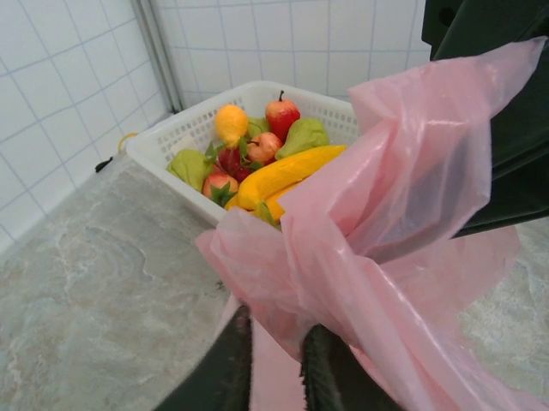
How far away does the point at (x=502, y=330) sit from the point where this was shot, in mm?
321 mm
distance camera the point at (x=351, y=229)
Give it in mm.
91 mm
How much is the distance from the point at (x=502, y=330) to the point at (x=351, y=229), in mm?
325 mm
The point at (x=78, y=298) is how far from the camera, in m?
0.401 m
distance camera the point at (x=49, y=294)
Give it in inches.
16.2 in
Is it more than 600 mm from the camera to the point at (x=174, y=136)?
nope
